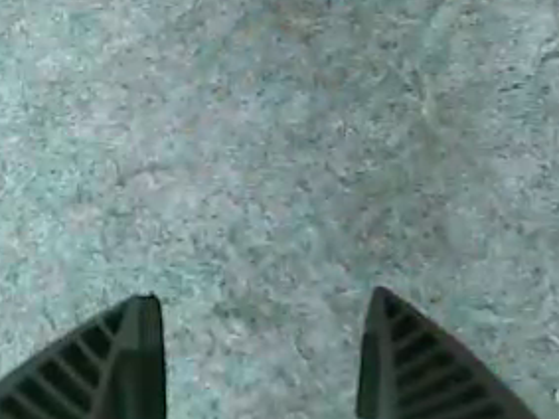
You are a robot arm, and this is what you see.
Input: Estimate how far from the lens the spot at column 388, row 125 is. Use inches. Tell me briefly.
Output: Depth: 11.8 in.
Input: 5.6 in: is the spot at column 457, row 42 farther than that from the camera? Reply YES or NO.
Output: YES
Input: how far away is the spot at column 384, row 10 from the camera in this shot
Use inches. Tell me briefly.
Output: Approximately 11.9 in.
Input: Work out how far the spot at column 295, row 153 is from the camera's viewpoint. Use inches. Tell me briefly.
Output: 11.8 in.
